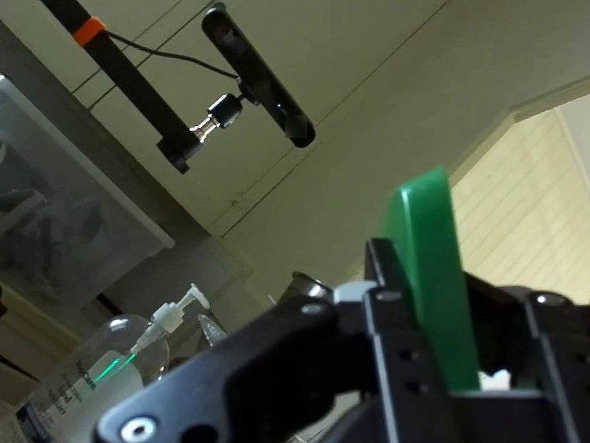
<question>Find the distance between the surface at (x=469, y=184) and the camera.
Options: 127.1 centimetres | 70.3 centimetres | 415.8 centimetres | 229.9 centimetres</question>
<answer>229.9 centimetres</answer>
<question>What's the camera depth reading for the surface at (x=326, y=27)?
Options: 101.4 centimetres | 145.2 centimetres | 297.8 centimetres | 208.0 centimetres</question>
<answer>145.2 centimetres</answer>
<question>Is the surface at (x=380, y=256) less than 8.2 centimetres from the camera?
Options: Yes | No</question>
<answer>No</answer>
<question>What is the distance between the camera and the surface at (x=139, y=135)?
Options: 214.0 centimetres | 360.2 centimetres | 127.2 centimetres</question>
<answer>127.2 centimetres</answer>
